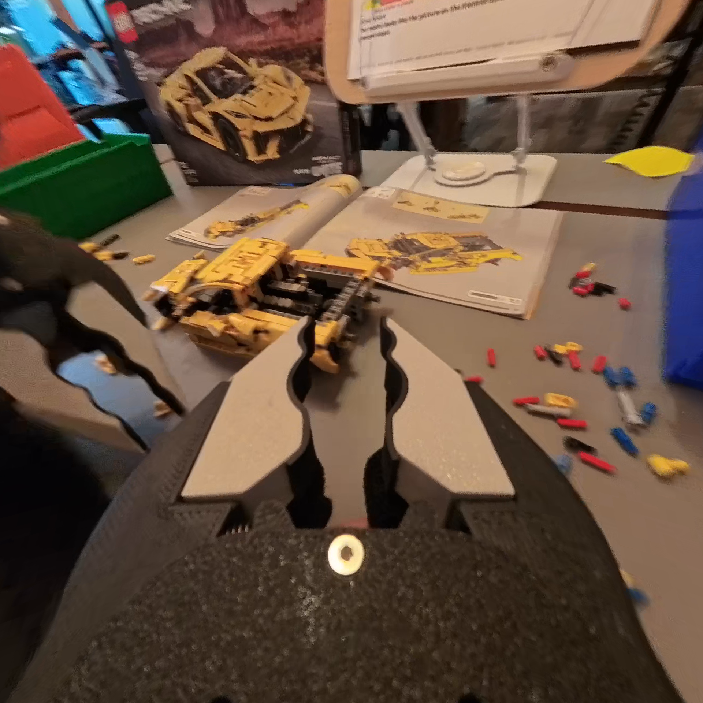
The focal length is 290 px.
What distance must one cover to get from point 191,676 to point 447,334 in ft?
0.81

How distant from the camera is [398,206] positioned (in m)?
0.40

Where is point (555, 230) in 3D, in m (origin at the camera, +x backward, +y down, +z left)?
(-0.324, -0.132, -0.224)

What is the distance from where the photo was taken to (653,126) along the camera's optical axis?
128.4 centimetres

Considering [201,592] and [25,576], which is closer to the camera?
[201,592]

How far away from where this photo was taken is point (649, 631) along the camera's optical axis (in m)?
0.13

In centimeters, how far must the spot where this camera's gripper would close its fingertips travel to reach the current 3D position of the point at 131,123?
133.8

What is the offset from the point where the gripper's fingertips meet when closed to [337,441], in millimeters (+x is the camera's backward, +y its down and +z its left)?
(-56, 79, 9)

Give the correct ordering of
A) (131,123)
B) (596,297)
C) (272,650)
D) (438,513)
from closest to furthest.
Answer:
(272,650) → (438,513) → (596,297) → (131,123)

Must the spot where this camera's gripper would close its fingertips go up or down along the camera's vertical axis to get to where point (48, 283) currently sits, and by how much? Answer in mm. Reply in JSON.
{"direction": "up", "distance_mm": 24}

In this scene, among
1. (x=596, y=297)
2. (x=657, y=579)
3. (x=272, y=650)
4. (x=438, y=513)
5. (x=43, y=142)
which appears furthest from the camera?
(x=43, y=142)

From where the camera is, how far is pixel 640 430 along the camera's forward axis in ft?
0.59

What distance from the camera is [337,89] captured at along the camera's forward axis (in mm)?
381

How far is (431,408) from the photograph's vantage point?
0.275 feet

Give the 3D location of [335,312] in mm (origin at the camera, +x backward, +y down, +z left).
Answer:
(-235, -31, 13)

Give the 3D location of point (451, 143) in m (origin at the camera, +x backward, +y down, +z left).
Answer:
(-2.130, -1.501, -0.723)

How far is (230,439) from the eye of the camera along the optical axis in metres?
0.07

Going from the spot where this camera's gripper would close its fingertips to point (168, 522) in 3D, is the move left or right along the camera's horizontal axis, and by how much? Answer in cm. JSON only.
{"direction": "left", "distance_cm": 3.5}

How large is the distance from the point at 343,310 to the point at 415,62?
0.30 meters

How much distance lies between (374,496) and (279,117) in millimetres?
556

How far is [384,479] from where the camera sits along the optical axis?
7.11 inches

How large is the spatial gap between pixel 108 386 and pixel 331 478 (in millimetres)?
242

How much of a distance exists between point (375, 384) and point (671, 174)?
0.46 meters

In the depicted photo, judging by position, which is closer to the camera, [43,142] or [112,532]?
[112,532]

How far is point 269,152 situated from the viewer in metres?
0.51

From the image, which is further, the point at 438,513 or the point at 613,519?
the point at 613,519
